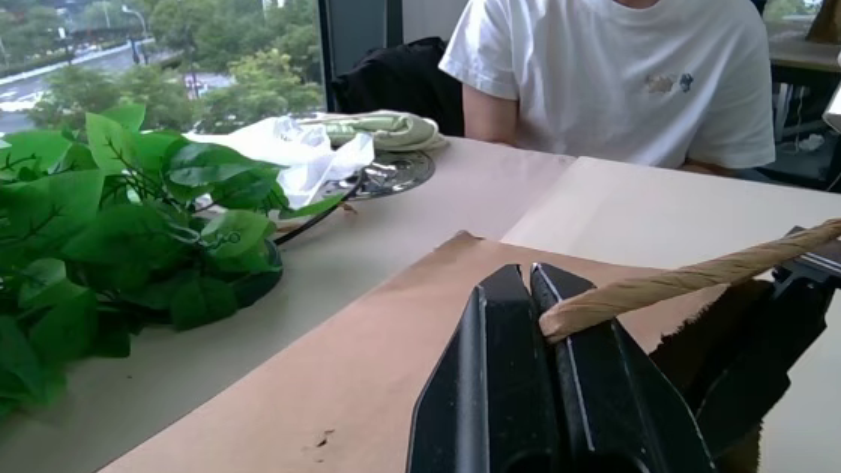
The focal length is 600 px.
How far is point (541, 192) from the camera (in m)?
0.651
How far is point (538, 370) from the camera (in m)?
0.066
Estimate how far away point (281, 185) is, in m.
0.523
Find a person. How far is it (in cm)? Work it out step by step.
Pixel: (616, 27)
Edges: (454, 32), (765, 32)
Size in the image = 765 - 454 = 311 px
Real size: about 46.1 cm
Distance = focal length * real size / size in the image = 600 * 46.1 / 311 = 88.9 cm
